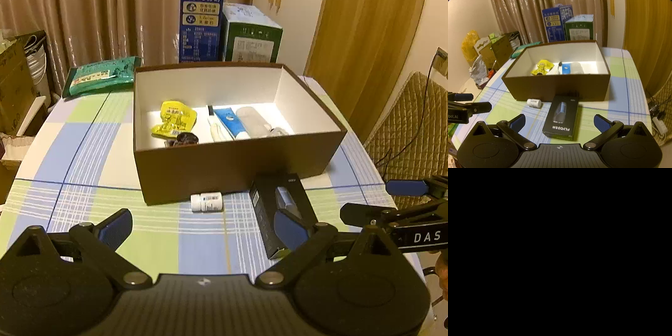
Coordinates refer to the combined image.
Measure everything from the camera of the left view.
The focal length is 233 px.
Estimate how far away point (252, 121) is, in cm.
51.6
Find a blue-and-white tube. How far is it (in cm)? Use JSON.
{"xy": [232, 121], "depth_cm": 49.7}
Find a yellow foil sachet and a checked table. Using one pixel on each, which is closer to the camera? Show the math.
Yellow foil sachet: at (174, 118), depth ≈ 47.8 cm
Checked table: at (87, 155), depth ≈ 41.9 cm
Comparison: 41.9 < 47.8
Closer to the camera: checked table
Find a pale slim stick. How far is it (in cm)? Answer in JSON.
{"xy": [217, 131], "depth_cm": 47.6}
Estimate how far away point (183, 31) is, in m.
0.463
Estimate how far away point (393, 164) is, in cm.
71.5
